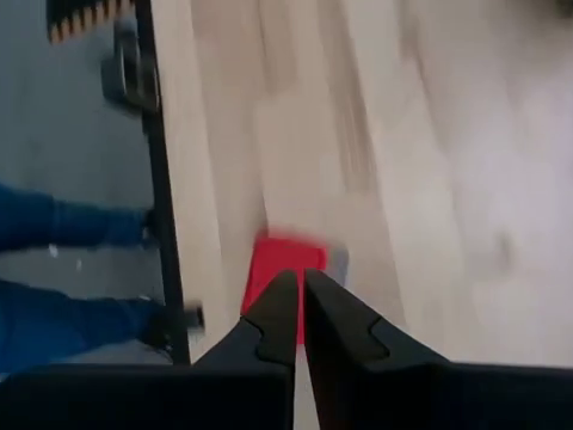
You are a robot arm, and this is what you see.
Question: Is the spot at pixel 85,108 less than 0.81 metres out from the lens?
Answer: no

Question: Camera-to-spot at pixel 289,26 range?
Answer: 0.332 metres

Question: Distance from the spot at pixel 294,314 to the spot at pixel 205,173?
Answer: 0.287 metres

